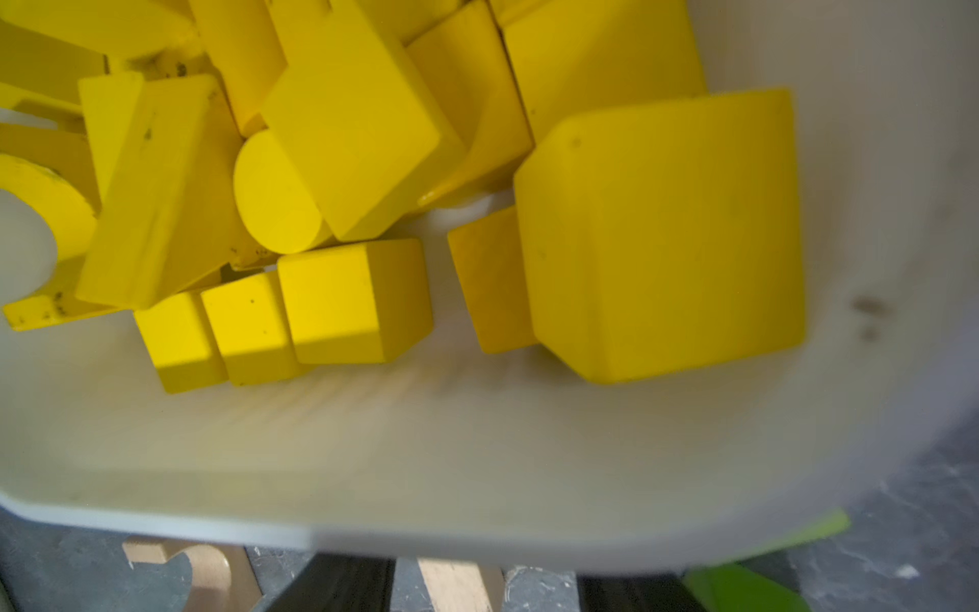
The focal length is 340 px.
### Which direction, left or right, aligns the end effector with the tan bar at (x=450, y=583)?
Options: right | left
left

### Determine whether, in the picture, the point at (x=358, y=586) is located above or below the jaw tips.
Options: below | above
below

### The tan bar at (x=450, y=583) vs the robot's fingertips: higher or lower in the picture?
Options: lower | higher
lower

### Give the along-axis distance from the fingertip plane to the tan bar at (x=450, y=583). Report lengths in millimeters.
6 mm.

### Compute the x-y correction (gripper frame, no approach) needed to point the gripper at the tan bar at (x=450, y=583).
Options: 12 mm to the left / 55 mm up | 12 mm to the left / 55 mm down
12 mm to the left / 55 mm down

